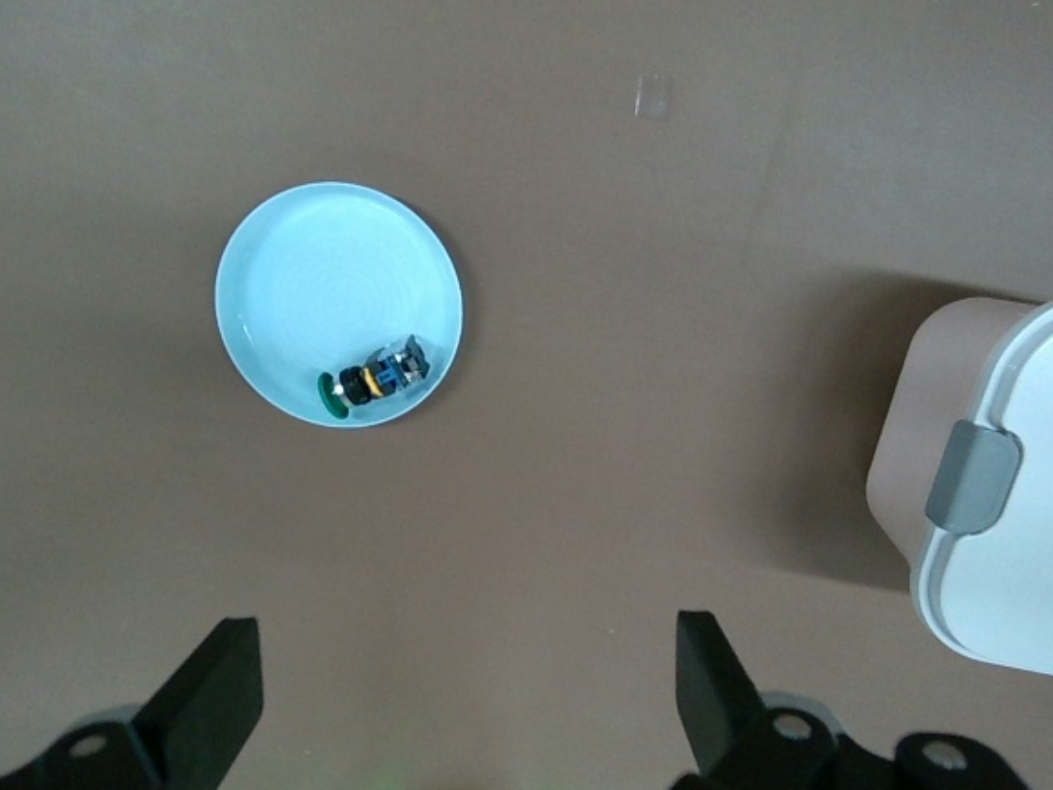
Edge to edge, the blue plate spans 184 millimetres.
